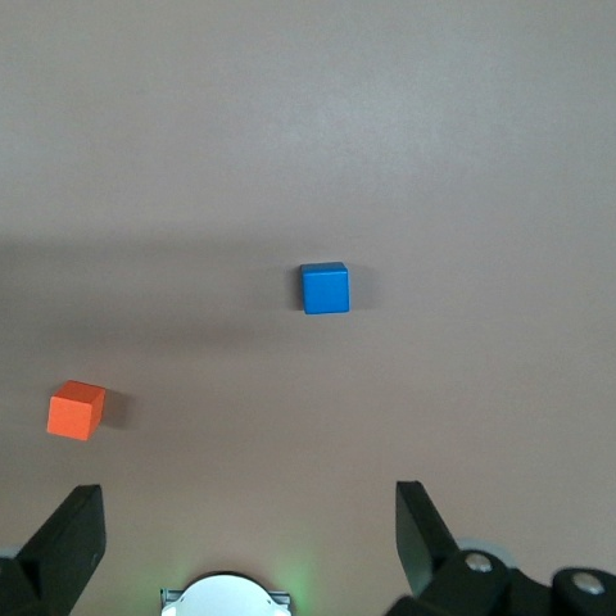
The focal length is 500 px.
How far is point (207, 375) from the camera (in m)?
0.63
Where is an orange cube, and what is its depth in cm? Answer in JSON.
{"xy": [76, 407], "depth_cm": 58.8}
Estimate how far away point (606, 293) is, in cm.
59.8
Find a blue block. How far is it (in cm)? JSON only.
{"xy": [326, 295], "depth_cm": 55.0}
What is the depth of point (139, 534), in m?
0.69
